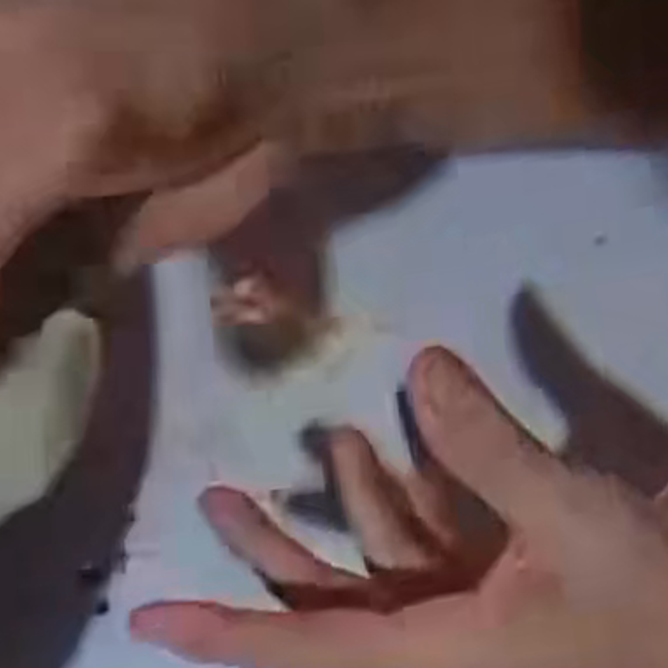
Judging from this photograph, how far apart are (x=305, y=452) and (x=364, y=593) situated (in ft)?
0.447

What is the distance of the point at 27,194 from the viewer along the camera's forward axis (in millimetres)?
242

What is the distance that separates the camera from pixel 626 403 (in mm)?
469

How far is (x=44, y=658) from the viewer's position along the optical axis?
445 mm

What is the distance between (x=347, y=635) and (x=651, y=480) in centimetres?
17.9

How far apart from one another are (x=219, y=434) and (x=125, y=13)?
24.0 centimetres

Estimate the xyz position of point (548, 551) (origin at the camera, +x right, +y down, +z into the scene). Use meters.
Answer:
(0.055, 0.056, 0.314)

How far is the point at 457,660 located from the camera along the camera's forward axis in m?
0.313

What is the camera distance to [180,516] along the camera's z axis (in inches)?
18.32

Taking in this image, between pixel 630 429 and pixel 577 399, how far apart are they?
2.3 centimetres

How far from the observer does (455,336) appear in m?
0.489

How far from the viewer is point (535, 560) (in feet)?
1.031

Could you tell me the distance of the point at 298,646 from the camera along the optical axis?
320 mm

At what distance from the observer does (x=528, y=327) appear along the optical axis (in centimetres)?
48.5

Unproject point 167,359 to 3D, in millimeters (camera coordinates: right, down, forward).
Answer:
(-61, 10, 475)

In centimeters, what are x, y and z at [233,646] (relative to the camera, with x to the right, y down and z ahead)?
(-2.5, 7.9, 32.0)
